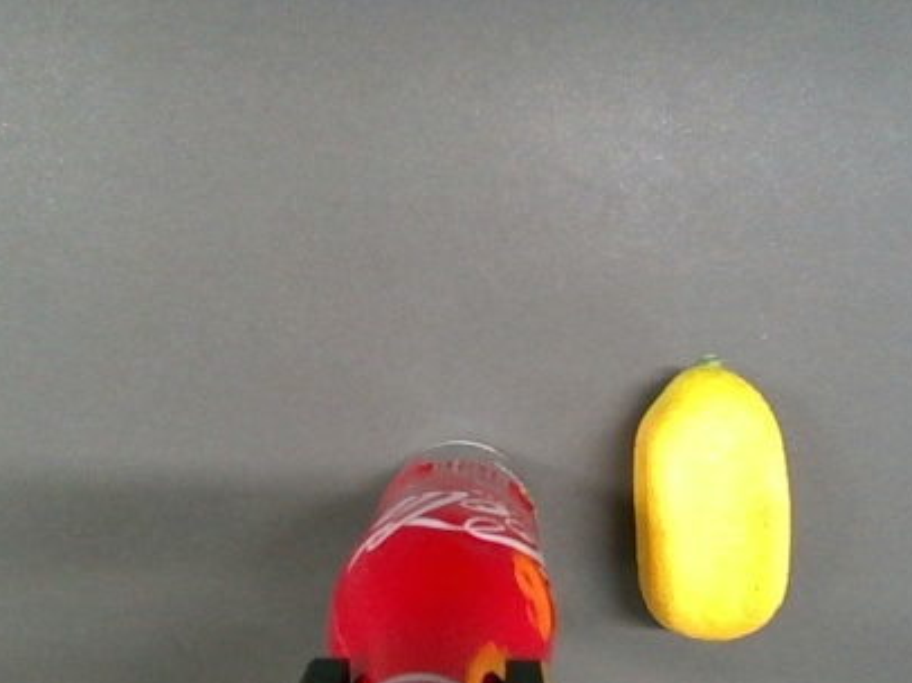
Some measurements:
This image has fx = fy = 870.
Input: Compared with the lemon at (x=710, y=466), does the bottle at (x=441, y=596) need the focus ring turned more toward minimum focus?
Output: Yes
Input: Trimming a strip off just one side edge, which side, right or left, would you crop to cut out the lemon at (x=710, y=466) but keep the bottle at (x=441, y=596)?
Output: Right
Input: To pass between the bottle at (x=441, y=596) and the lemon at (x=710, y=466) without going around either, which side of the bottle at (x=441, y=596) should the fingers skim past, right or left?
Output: Right
